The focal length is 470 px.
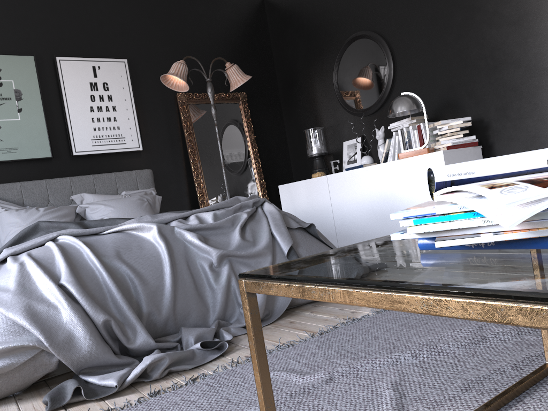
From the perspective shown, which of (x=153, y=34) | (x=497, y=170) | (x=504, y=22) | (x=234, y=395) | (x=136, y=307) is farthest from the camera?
(x=153, y=34)

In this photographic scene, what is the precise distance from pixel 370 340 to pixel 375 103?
3.63m

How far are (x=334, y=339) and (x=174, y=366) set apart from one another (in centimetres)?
75

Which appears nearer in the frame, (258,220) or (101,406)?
(101,406)

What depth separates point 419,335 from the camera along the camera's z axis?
82.3 inches

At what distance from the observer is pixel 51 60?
5.02 meters

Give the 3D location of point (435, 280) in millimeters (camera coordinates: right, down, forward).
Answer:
(196, 80, 577)

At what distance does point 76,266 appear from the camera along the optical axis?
2.46 metres

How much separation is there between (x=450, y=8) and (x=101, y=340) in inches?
161

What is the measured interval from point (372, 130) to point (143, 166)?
8.70ft

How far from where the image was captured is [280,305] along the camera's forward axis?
2889 mm

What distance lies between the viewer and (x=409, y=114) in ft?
14.5

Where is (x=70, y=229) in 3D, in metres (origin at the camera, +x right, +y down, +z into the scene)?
(-1.25, 0.09, 2.92)

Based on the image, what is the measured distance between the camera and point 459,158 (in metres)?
4.03

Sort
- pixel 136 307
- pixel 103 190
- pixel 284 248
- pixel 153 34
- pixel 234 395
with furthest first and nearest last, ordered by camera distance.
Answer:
pixel 153 34
pixel 103 190
pixel 284 248
pixel 136 307
pixel 234 395

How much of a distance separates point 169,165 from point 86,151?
0.96 meters

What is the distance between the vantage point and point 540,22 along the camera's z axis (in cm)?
376

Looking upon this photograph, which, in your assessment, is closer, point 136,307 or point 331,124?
point 136,307

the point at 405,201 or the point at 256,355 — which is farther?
the point at 405,201

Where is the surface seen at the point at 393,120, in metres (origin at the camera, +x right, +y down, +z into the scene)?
(1.28, -1.01, 5.10)

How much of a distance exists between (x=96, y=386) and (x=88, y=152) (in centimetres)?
356

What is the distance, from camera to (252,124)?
20.9 ft

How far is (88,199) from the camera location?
485cm
